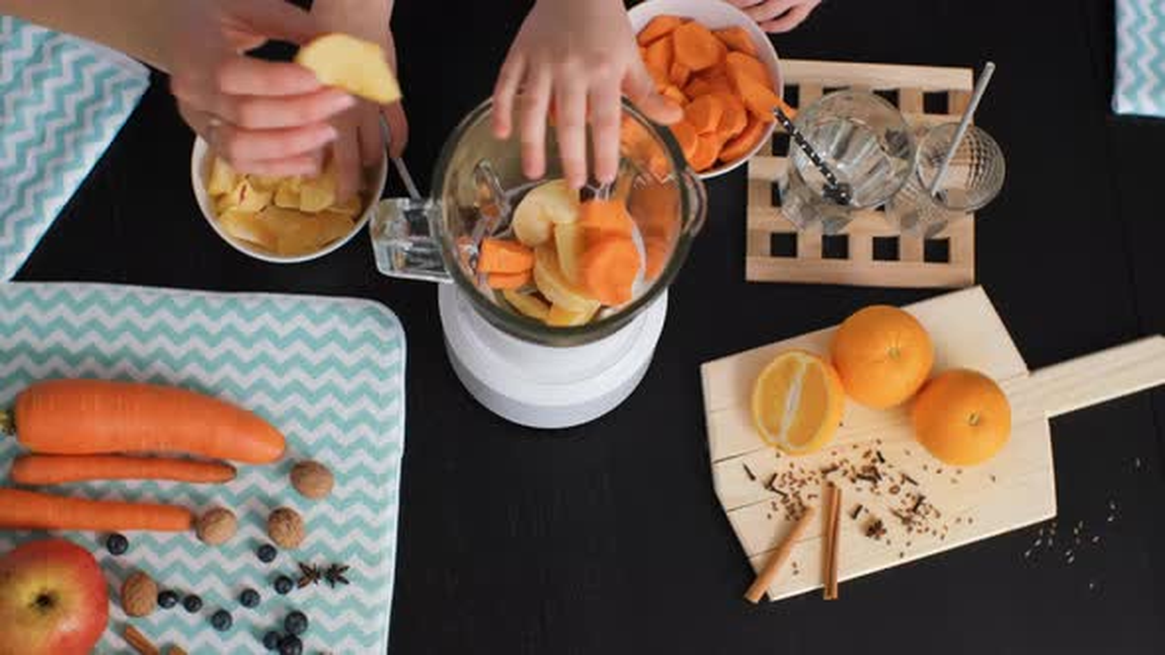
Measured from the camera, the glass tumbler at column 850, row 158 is 4 feet away.
